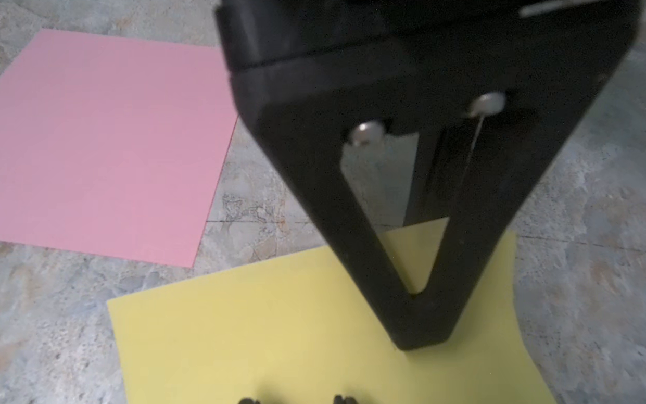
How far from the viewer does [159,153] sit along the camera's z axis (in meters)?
0.145

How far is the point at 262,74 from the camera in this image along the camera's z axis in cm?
5.7

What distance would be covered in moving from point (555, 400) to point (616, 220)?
75mm

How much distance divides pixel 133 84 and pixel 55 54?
0.053 m

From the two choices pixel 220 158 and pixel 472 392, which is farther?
pixel 220 158

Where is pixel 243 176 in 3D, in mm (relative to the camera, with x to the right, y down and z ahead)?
(-33, -9, 141)

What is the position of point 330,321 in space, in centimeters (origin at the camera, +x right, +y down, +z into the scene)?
(0.2, 3.6, 11.0)

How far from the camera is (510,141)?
7.0 cm

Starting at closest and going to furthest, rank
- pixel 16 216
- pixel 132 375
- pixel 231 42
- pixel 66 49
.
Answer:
pixel 231 42
pixel 132 375
pixel 16 216
pixel 66 49

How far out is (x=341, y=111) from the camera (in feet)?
0.195

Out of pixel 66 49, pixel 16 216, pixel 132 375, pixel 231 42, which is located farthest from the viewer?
pixel 66 49

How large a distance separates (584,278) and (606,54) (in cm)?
9.3

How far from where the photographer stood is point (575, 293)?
4.92 inches

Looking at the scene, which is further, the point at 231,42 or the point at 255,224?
the point at 255,224

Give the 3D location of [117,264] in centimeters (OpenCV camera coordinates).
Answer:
(-7.3, 2.0, 11.6)

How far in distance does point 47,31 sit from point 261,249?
186mm

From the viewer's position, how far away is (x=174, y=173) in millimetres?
140

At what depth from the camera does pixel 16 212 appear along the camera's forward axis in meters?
0.125

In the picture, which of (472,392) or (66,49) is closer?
(472,392)

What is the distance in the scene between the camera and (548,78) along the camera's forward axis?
62mm

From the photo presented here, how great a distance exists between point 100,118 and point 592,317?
20.6 centimetres

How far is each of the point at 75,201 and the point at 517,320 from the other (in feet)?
0.537

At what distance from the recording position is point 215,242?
0.124 m
